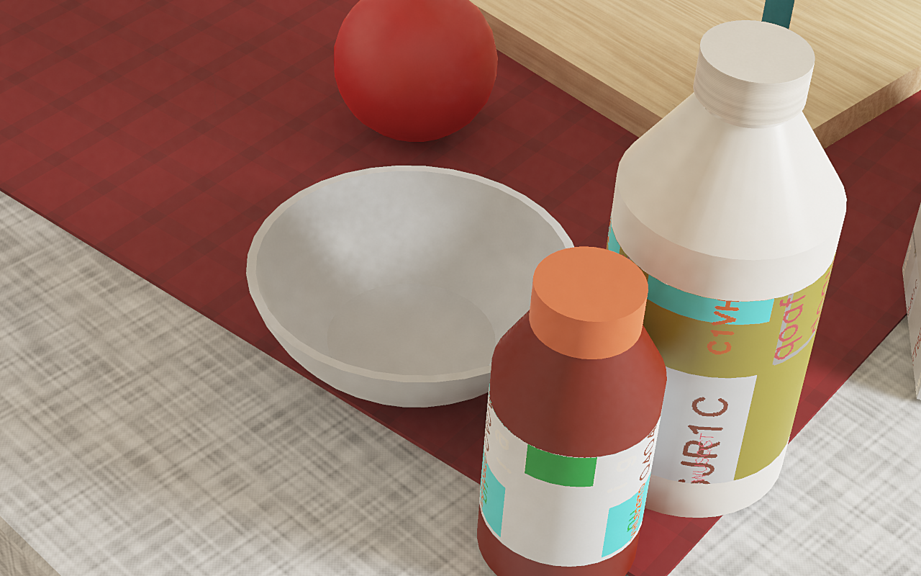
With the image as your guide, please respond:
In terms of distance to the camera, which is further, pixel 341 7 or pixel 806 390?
pixel 341 7

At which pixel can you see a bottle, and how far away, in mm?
(730, 263), 460 mm

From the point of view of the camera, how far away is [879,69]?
2.271ft

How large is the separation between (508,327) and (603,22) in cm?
18.5

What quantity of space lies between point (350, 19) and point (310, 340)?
139 mm

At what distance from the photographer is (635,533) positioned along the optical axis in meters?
0.50

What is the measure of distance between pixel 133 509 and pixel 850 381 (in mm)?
237

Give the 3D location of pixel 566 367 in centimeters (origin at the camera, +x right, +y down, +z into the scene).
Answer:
(2.8, 2.1, 45.1)

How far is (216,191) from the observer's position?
0.63m

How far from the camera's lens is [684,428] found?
1.645 ft

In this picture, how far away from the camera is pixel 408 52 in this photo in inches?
24.55

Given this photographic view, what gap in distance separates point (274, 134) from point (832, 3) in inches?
9.60

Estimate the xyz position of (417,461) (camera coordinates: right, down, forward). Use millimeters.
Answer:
(-13, 54, 539)

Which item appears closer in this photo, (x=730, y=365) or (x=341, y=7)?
(x=730, y=365)

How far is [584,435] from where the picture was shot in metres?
0.46

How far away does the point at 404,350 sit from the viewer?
1.866ft

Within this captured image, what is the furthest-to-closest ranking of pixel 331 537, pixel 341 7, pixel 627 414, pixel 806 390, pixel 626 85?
pixel 341 7, pixel 626 85, pixel 806 390, pixel 331 537, pixel 627 414

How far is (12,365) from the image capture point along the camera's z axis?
0.56 metres
